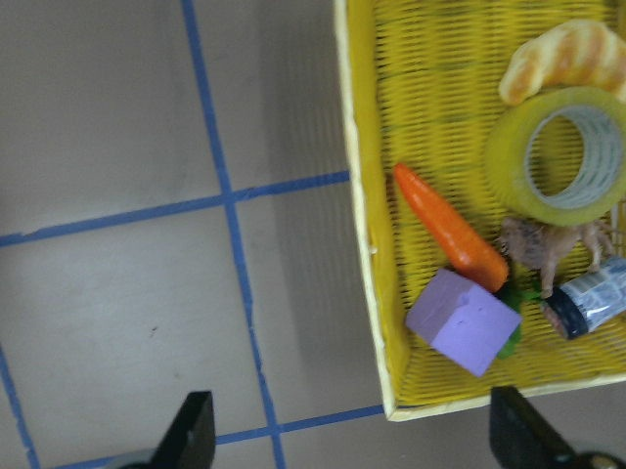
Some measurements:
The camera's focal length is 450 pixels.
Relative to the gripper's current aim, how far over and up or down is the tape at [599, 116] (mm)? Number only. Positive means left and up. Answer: [-215, 132]
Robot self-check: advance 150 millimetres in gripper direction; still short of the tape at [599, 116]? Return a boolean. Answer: True
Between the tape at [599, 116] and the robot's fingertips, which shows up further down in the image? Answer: The robot's fingertips
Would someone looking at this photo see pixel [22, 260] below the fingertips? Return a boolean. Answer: False
